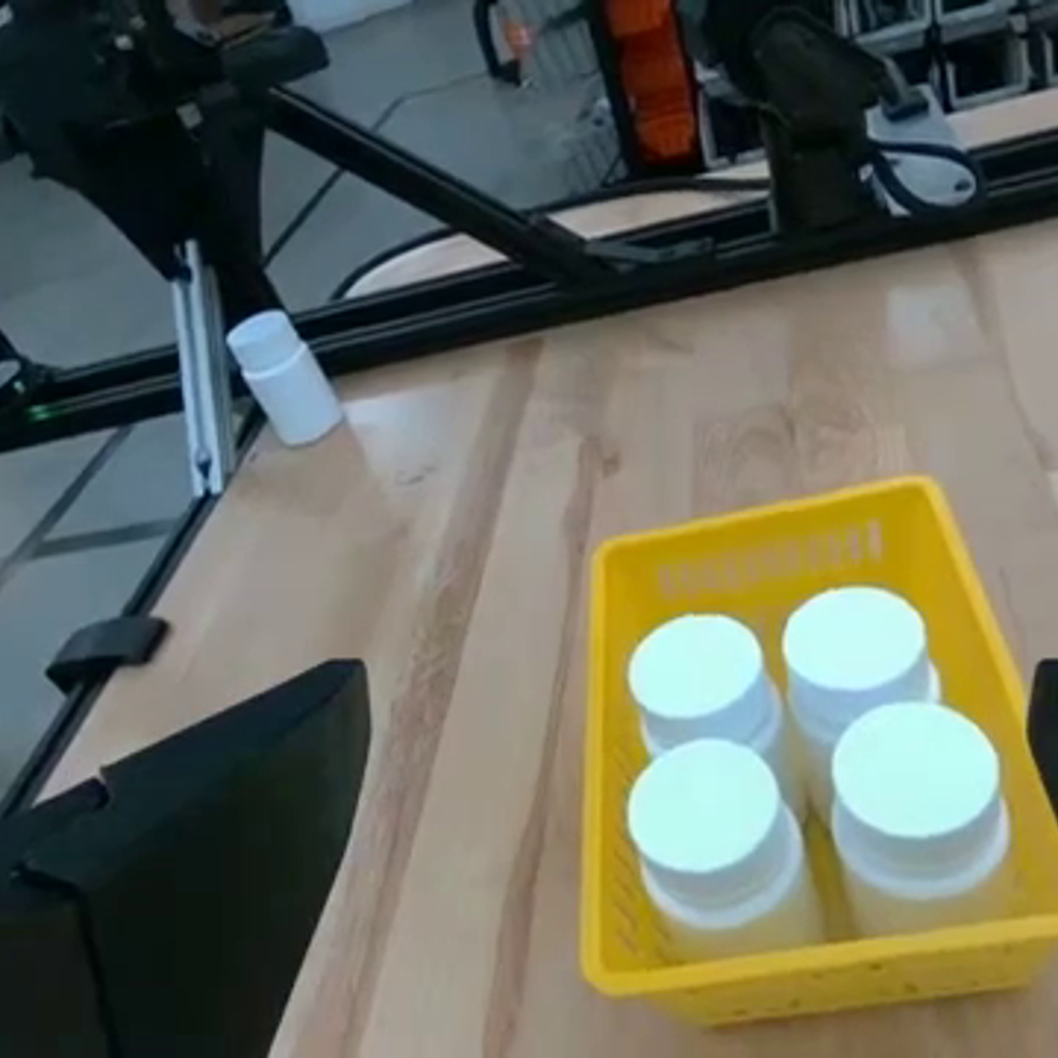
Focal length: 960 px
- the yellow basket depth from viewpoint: 0.313 m
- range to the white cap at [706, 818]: 0.215 m
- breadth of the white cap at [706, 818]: 0.034 m
